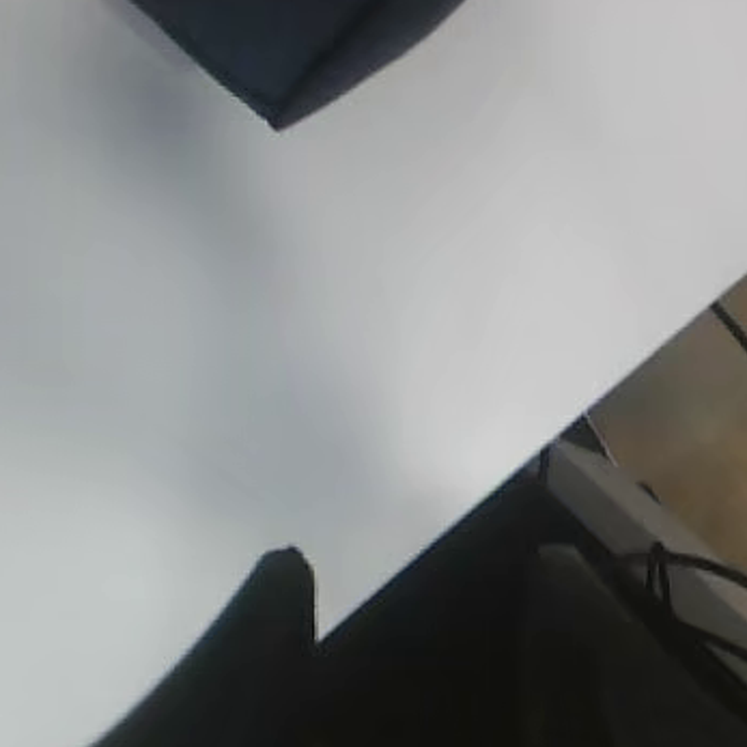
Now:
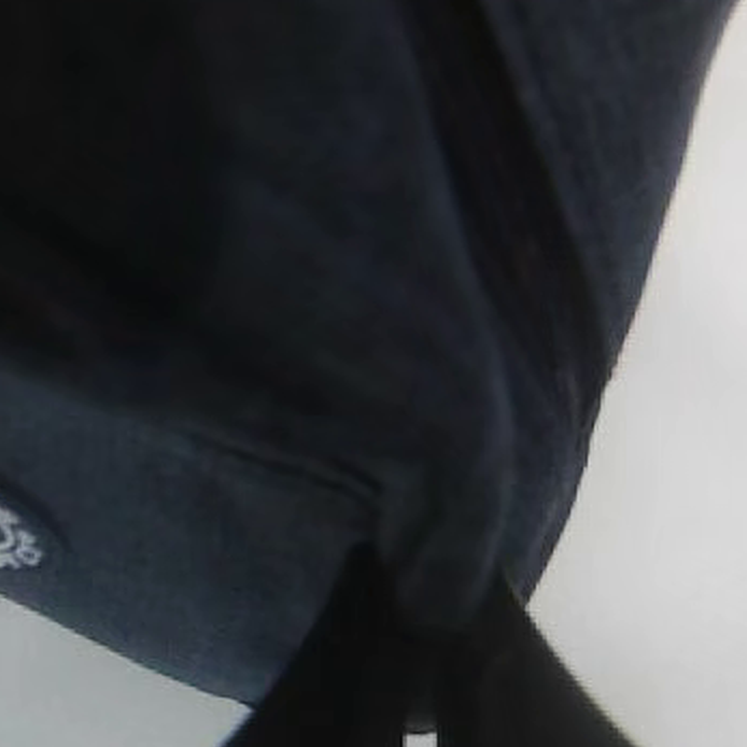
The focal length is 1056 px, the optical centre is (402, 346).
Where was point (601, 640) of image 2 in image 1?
[448, 209]
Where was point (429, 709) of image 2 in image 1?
on the gripper
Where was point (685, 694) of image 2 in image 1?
[488, 255]
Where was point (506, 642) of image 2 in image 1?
on the gripper
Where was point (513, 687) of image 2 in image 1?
on the gripper
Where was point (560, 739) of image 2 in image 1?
on the gripper
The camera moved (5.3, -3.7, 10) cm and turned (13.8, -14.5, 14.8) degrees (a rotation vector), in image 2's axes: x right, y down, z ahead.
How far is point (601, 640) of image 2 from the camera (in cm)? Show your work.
In image 1: (448, 209)
Lens distortion: small
Without the rotation = (448, 209) rotated by (-13.8, 14.5, -14.8) degrees = (717, 420)
Parallax in y = 420 - 640 = -220 px
Pixels from centre = 420 - 346 = 74 px
Depth = (focal length * move down - pixels from centre * move ahead) / parallax = (1056 * (-3.7) - 74 * 10) / (-220) = (-3907.2 - 740) / (-220) = -4647.2 / (-220) = 21.1 cm
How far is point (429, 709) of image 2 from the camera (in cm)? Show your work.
In image 1: it moves with the camera, so can't triangulate
Estimated depth: about 11.0 cm
